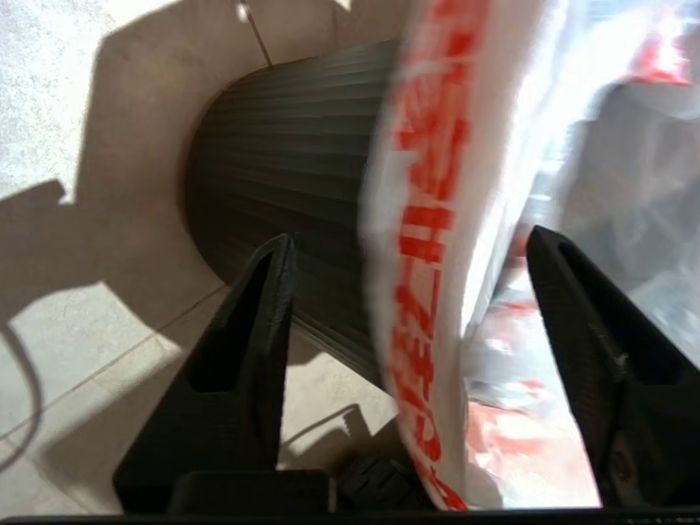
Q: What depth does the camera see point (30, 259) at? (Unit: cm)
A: about 32.6 cm
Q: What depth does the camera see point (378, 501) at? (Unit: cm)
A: about 51.2 cm
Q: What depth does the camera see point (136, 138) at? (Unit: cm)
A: about 34.8 cm
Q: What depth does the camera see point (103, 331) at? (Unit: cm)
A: about 35.5 cm
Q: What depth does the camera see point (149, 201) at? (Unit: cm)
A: about 36.1 cm
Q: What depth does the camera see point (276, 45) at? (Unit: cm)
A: about 39.1 cm
